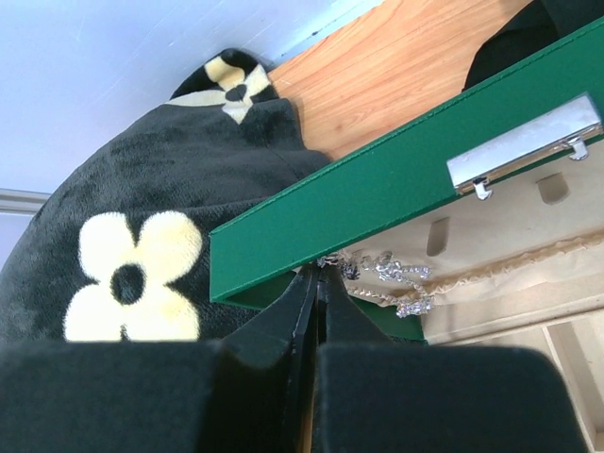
Q1. Could you estimate how far the surface at (126, 260) is from the camera? Give it in centimeters.
A1. 26.1 centimetres from the camera.

Q2. How far off is the surface at (506, 273) from whoever took this picture? Give it in centimeters.
A2. It's roughly 19.6 centimetres from the lens.

Q3. What is the direct line distance between the surface at (506, 273) and the surface at (126, 260)? Give it in centimeters.
A3. They're about 22.0 centimetres apart.

Q4. the surface at (376, 311) vs the surface at (45, 276), which is further away
A4. Farther: the surface at (45, 276)

Q5. Report the depth value at the surface at (228, 92). Give it in centimeters.
A5. Estimated at 46.2 centimetres.

